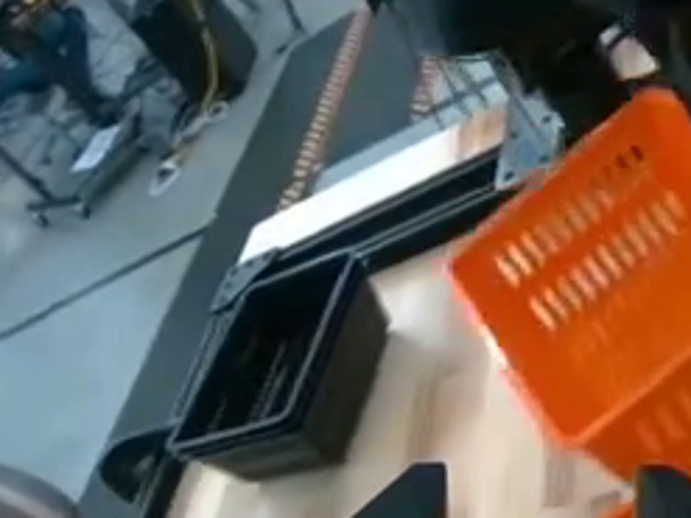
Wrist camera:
Of the surface at (43, 250) and the surface at (449, 149), which has the smaller depth?
The surface at (449, 149).
What distance separates the surface at (43, 250) from the surface at (608, 138) in feet?
15.6 ft.
Which is closer: the surface at (149, 278), the surface at (608, 138)?
The surface at (608, 138).
How far is the surface at (160, 231) from me, looking through this camera in feet?
13.1 ft.
Which of the surface at (23, 382) or the surface at (34, 102) is the shorter distance from the camera?
The surface at (23, 382).
I'd like to know the distance between the surface at (149, 278) and the surface at (160, 231). Report lengths in feet.
1.3 ft.
